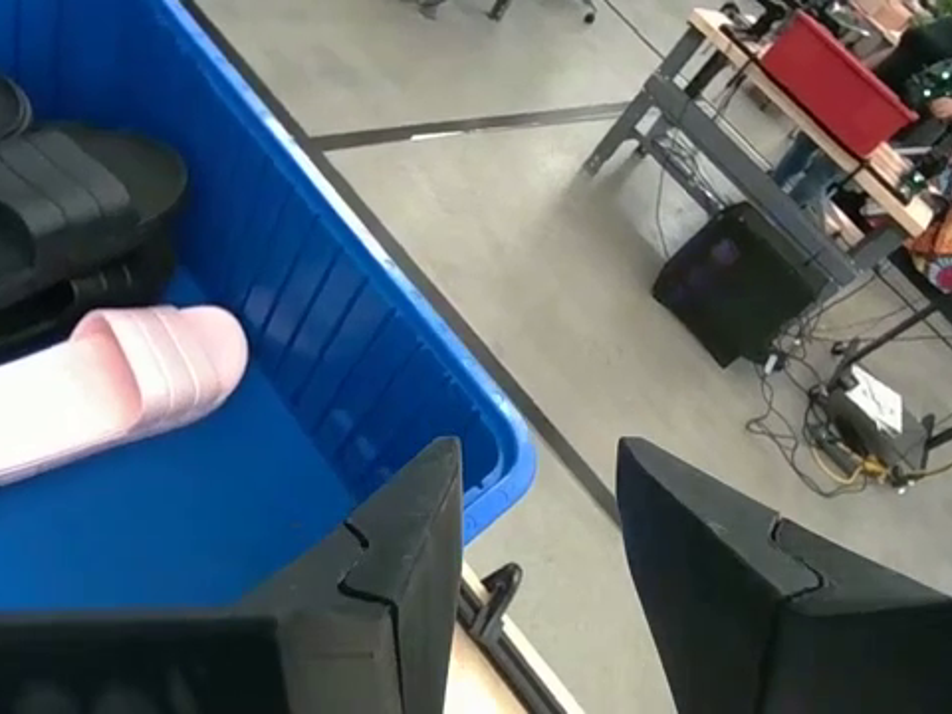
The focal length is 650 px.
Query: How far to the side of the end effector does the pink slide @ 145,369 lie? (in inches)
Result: Left by 10.4 in.
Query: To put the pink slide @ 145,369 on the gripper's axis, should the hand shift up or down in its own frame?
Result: Down.
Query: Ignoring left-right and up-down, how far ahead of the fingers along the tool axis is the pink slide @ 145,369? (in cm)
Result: About 33.9 cm.
